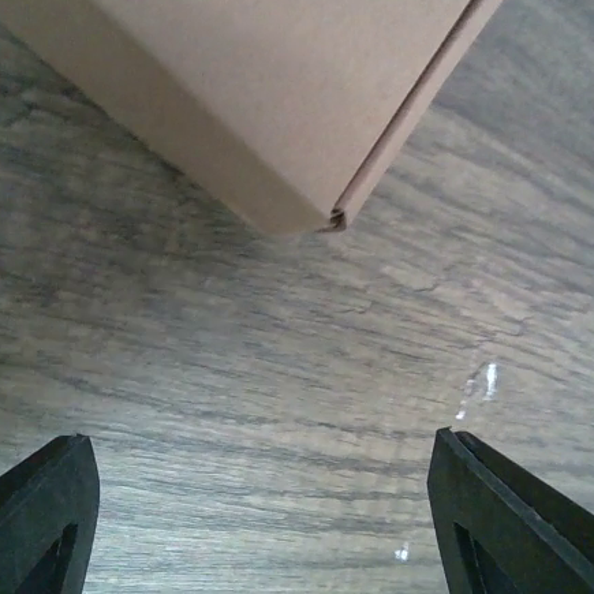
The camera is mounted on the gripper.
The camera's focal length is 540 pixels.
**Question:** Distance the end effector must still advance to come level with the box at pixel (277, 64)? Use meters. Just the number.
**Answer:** 0.040

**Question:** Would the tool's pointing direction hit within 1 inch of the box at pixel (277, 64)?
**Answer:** no

